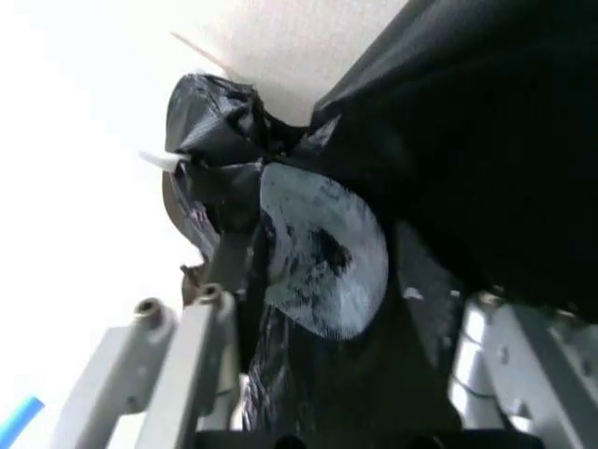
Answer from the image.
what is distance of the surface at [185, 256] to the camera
Estimated at 21.6 centimeters.
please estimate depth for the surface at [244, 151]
It's about 12.1 centimeters away.
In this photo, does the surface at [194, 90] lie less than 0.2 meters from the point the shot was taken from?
yes
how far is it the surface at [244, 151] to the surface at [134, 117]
Around 9.9 centimeters, point to point.
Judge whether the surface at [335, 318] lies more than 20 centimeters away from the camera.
no
